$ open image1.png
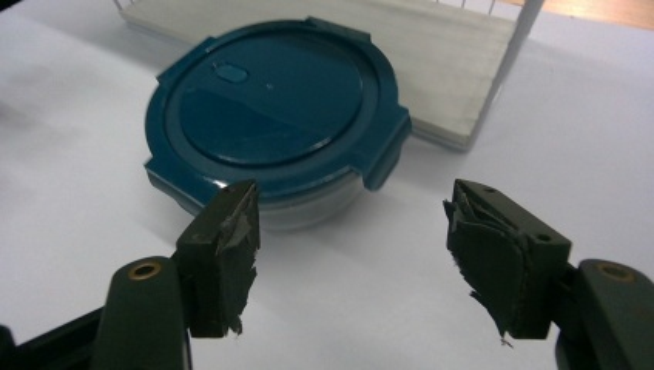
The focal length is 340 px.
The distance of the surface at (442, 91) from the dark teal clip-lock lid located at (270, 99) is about 5.6 inches.
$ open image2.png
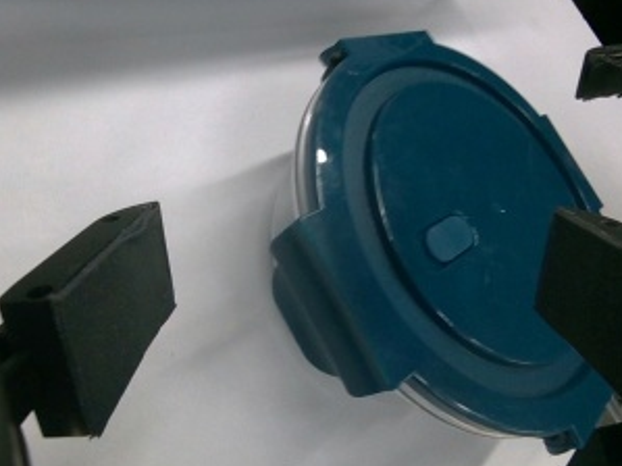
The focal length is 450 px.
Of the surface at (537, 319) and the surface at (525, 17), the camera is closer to the surface at (537, 319).
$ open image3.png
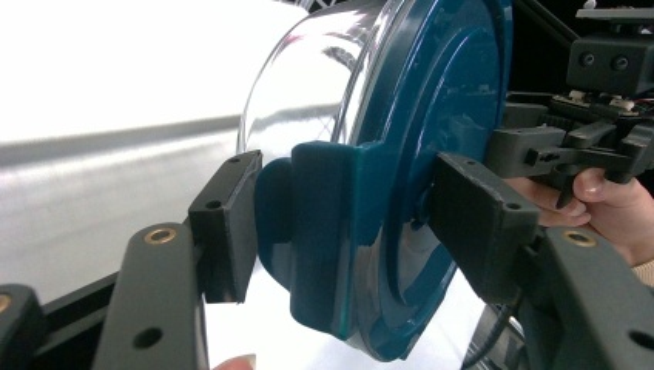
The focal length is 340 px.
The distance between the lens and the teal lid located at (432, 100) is 3.9 inches.
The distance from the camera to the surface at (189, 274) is 2.5 inches.
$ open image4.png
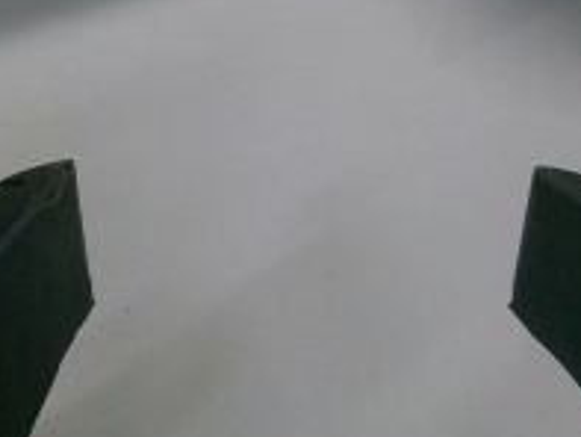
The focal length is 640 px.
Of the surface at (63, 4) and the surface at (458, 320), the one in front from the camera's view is the surface at (458, 320).
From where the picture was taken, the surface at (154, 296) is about 5.7 inches away.
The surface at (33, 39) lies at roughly 6.9 inches from the camera.
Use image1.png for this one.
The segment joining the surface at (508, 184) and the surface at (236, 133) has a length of 7.1 inches.
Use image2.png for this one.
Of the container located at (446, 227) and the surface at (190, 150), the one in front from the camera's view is the container located at (446, 227).
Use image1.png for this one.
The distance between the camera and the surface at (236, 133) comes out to 7.1 inches.
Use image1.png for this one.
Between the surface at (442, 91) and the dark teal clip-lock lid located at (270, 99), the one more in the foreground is the dark teal clip-lock lid located at (270, 99).
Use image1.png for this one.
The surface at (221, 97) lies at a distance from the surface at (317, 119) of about 2.4 inches.
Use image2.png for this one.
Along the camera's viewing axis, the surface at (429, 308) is 4.9 inches out.
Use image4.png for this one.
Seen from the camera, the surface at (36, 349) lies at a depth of 3.3 inches.
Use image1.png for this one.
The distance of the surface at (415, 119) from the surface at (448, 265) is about 4.3 inches.
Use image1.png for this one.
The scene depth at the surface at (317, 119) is 7.2 inches.
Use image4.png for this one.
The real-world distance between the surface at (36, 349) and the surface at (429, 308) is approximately 4.0 inches.
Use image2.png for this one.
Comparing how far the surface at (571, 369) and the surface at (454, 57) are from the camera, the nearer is the surface at (571, 369).
